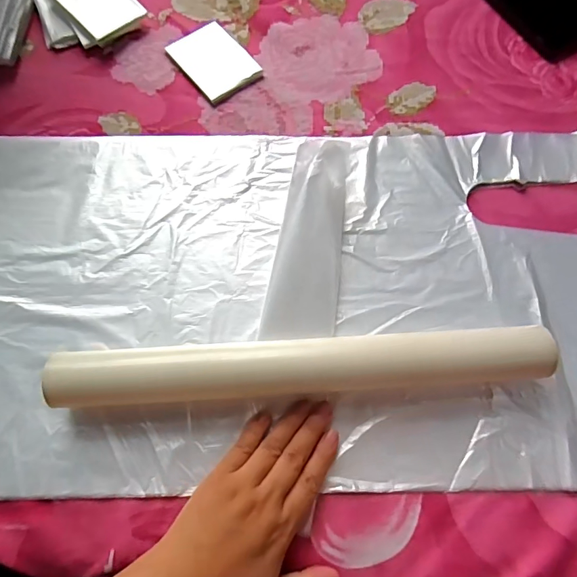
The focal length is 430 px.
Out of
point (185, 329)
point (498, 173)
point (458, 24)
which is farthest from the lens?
point (458, 24)

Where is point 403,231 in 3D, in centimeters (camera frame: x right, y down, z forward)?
(10.0, -5.0, 37.4)

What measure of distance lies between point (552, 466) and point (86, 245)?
403 millimetres

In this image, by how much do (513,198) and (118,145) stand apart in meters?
0.363

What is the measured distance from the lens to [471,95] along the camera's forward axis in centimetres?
42.0

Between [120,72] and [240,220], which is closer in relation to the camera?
[240,220]

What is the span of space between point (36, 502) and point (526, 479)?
0.354 meters

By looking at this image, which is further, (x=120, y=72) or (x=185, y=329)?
(x=120, y=72)

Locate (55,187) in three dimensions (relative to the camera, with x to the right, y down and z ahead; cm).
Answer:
(-20.8, -9.0, 38.0)

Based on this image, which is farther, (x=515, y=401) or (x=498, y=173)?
(x=498, y=173)

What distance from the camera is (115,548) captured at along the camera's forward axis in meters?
0.298

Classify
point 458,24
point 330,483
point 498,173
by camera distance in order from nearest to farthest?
point 330,483 → point 498,173 → point 458,24

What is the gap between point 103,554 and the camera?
0.989 ft

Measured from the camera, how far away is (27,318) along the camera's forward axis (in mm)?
342

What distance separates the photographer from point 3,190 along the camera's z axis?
373 millimetres

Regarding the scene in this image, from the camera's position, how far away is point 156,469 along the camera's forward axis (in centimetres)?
31.0

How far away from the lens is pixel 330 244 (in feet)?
1.160

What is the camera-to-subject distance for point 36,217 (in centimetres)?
36.9

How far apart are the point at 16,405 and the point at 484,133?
0.457 m

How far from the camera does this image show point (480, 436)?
320 mm

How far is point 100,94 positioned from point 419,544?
47.3 cm

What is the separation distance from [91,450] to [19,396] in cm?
7.1

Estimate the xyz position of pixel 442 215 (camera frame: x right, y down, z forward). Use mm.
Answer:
(137, -65, 379)
